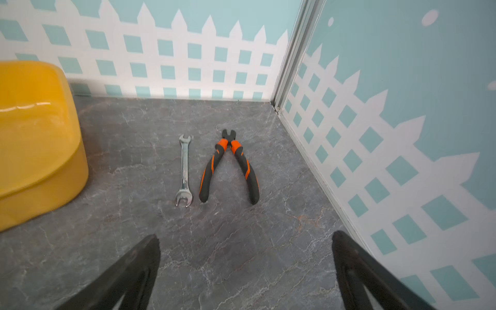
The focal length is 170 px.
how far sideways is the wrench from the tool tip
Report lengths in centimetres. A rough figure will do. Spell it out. left by ten centimetres
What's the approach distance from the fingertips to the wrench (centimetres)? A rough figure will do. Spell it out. eighteen centimetres
